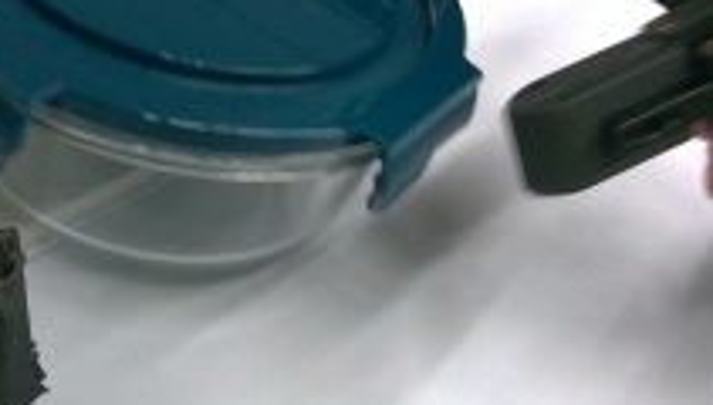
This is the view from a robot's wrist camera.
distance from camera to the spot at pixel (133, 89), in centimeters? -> Roughly 16.0 cm.
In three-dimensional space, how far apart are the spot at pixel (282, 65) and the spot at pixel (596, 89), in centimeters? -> Roughly 7.3 cm.
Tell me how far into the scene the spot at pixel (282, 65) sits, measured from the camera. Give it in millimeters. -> Roughly 179 mm.
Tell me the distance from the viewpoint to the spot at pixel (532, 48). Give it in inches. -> Roughly 15.7 in.
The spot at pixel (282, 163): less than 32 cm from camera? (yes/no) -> Yes.
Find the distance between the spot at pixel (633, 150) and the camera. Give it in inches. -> Roughly 6.8 in.
